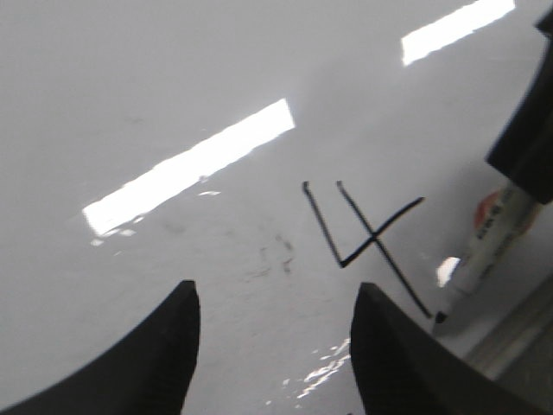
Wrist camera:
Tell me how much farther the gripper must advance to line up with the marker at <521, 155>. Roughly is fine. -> Approximately 9 cm.
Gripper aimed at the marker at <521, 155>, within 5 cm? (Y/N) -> N.
